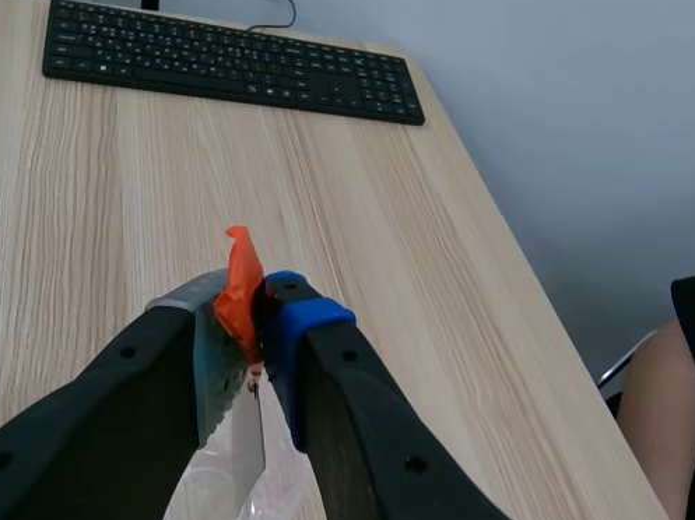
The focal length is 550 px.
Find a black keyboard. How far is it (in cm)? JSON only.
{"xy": [231, 60], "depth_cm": 60.1}
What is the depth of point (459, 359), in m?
0.462
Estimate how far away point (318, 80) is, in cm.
62.6
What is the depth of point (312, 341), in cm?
9.6
